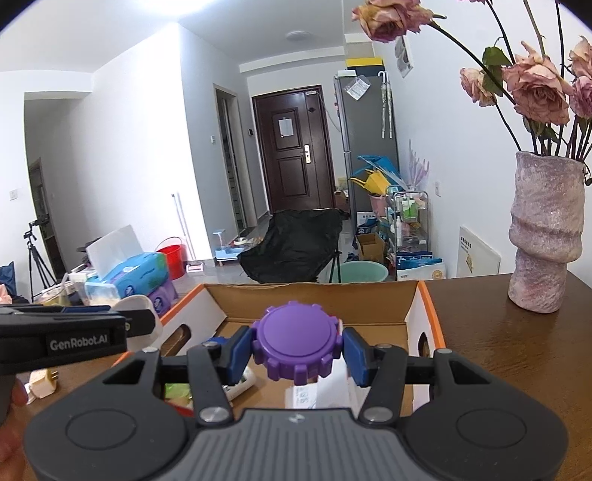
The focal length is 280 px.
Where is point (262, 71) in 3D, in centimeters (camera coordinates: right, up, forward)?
(-57.0, 291.7, 412.8)

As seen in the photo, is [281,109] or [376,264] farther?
[281,109]

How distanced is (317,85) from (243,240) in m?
2.905

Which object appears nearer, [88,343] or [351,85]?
[88,343]

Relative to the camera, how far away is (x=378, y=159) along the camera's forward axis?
241.8 cm

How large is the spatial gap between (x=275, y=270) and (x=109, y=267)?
119.9cm

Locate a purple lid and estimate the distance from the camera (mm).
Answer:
(297, 343), 131 mm

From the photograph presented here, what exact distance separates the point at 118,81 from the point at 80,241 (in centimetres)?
224.6

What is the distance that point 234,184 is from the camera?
370.2 cm

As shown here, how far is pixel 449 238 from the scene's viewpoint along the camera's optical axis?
1.435m

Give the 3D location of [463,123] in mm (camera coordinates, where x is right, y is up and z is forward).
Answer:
(781, 574, 1063)

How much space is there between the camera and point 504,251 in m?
0.827

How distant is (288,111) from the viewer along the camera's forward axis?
4.370 meters

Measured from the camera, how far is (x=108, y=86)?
2.366 metres

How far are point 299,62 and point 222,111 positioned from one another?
1.659 m

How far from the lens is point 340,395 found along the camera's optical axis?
0.671 ft

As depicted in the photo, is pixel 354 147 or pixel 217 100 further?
pixel 217 100

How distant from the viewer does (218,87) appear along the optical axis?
3155mm
